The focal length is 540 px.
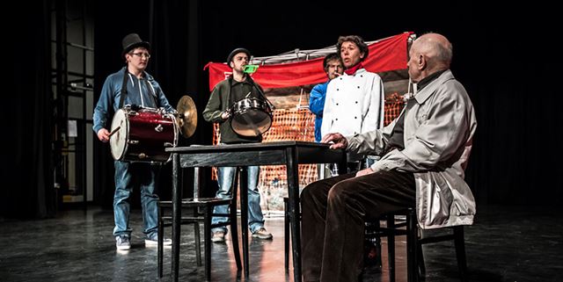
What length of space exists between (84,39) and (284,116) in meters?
4.62

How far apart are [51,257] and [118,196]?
2.23ft

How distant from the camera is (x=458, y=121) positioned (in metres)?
2.24

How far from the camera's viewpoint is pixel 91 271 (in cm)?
338

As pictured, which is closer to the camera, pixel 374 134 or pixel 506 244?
pixel 374 134

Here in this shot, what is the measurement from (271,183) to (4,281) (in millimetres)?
4270

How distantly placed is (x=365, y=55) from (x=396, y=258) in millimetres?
1421

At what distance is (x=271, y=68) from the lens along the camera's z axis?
6922 millimetres

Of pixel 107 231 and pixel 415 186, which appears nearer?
pixel 415 186

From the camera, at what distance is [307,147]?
2.62 m

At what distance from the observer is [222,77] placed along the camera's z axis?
7.16 m

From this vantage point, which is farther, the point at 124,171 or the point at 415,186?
the point at 124,171

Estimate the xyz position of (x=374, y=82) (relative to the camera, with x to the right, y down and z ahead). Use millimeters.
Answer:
(660, -419, 3848)

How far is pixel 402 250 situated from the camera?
4.09 metres

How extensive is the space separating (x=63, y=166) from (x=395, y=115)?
562 cm

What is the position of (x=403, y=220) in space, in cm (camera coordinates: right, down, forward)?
(134, 87, 596)

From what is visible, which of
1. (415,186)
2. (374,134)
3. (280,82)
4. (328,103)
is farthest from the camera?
(280,82)

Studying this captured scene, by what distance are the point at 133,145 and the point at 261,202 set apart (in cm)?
350

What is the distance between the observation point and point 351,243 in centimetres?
221

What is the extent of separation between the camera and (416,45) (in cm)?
245

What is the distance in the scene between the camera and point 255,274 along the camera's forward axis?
127 inches

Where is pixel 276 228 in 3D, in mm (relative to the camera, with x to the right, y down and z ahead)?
(-51, 920, 5660)

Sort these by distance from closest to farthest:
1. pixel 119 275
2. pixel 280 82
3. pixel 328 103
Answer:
1. pixel 119 275
2. pixel 328 103
3. pixel 280 82
